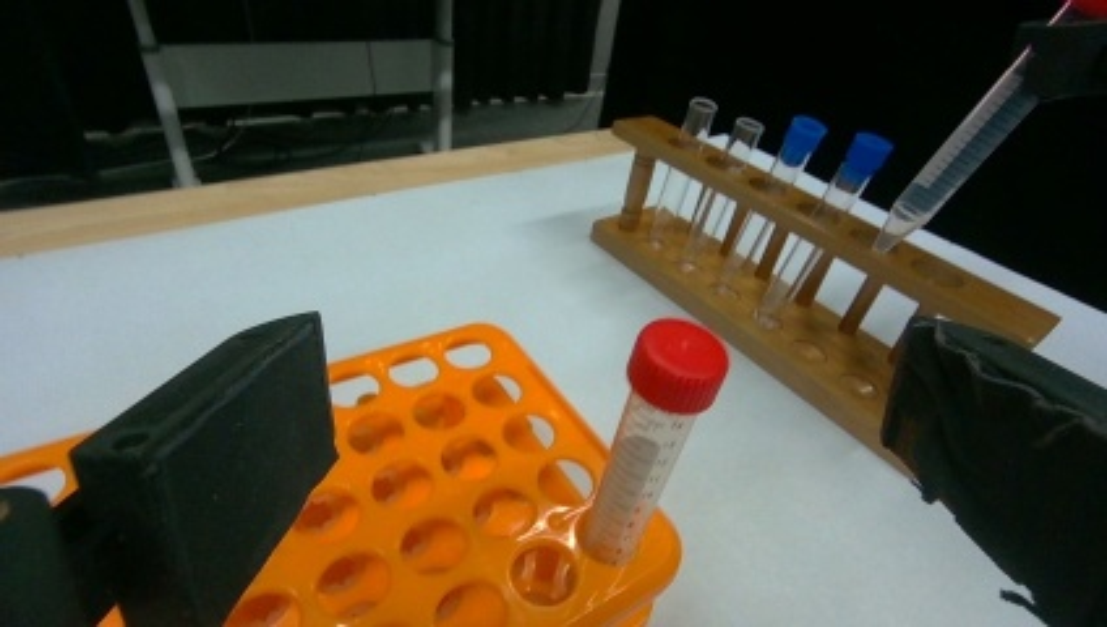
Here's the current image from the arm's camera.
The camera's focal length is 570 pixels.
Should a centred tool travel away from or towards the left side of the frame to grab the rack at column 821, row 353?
Away from.
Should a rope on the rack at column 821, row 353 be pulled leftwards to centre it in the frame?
Yes.
